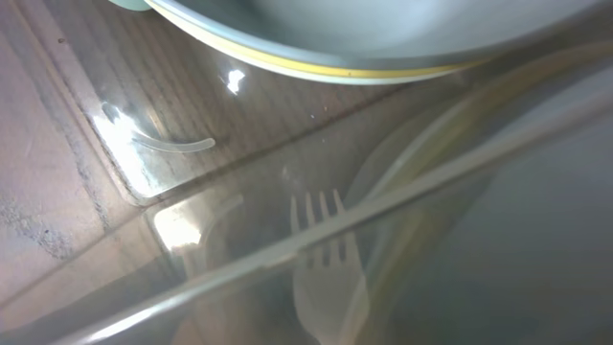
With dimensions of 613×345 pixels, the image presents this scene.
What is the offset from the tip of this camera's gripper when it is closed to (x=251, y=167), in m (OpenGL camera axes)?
(-0.019, 0.036, -0.020)

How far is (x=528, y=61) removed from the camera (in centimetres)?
11.0

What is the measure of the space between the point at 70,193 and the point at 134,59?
5.5 centimetres

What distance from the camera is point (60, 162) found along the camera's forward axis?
0.112m

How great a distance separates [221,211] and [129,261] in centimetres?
4.1

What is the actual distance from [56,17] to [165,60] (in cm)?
3.9

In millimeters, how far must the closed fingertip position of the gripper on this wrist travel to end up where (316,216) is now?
27

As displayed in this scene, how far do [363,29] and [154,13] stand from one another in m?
0.072

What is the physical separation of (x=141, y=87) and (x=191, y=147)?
27 mm

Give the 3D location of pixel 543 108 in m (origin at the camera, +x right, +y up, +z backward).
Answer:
(0.087, 0.023, -0.111)

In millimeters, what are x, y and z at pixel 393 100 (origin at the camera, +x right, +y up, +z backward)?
(33, 26, -113)

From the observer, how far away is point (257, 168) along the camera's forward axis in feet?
0.378

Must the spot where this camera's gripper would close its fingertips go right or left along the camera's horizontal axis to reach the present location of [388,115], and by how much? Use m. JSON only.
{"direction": "right", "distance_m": 0.031}

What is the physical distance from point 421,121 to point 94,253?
0.133 meters

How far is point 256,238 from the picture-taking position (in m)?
0.115

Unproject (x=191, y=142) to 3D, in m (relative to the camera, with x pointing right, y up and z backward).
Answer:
(-0.041, 0.011, -0.113)

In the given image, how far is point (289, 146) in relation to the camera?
114 millimetres

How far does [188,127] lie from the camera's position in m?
0.112

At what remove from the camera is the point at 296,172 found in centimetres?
11.5

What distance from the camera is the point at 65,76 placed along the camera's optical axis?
0.108m

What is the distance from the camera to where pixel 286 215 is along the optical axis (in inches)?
4.51
